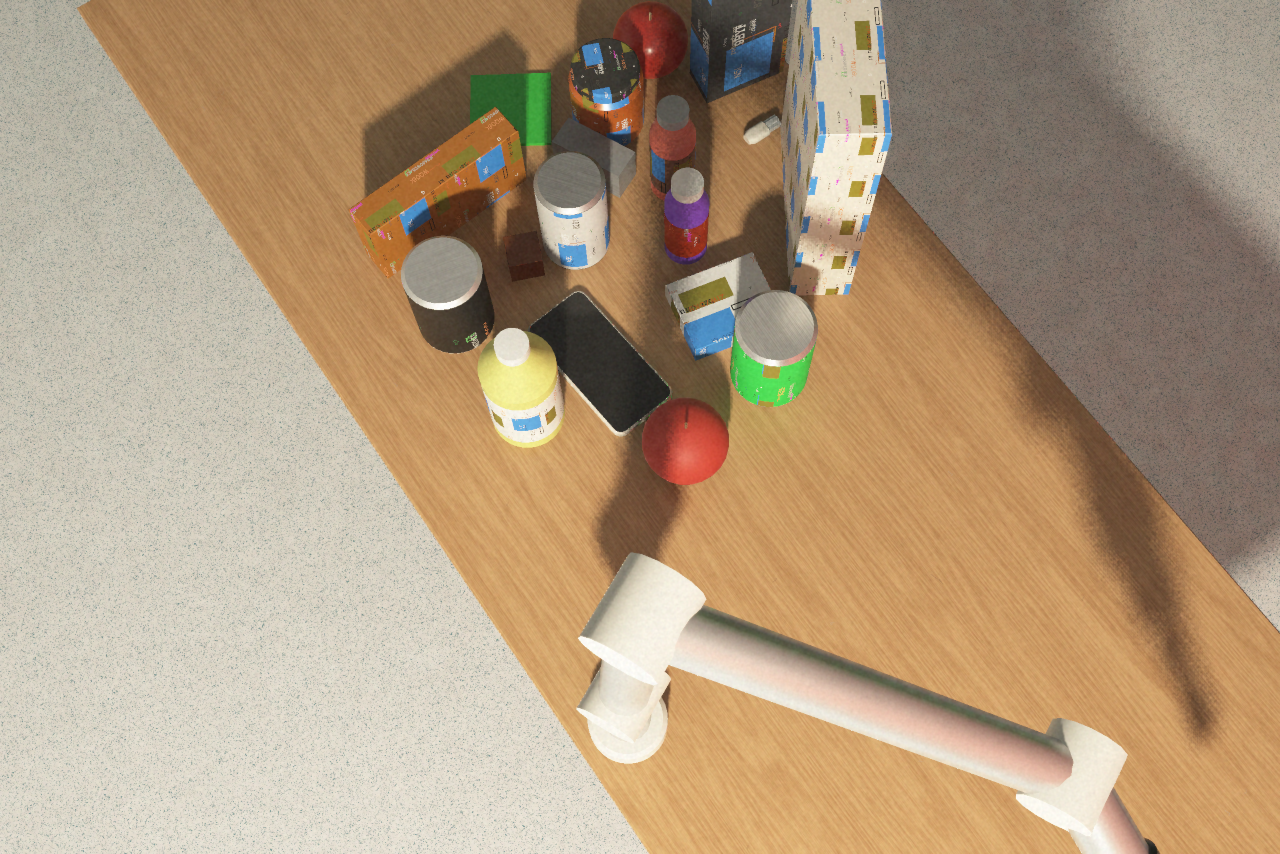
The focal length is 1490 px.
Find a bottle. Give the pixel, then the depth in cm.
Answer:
[670, 143], 139.0 cm

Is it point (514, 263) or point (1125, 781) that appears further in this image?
point (514, 263)

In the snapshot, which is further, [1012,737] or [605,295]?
[605,295]

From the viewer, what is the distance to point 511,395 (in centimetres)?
128.8

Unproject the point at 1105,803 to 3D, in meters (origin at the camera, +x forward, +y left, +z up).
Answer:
(0.965, -0.301, -0.244)

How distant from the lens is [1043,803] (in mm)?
957

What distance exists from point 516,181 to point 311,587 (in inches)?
30.93

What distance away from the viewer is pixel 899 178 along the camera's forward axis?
2231 millimetres

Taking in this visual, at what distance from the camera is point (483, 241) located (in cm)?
147.6

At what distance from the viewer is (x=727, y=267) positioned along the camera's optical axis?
1433 millimetres

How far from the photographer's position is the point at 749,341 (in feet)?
4.316

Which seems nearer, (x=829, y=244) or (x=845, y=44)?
(x=845, y=44)

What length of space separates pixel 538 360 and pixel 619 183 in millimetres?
265

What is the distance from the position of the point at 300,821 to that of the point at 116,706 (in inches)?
11.68

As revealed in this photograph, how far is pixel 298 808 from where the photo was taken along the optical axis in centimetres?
193.1

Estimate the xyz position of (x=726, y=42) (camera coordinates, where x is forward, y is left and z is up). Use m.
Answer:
(1.437, -0.083, 0.371)

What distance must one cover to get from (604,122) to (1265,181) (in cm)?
123.4

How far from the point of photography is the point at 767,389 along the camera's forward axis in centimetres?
136.5

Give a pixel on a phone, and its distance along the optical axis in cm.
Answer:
(601,363), 142.1 cm
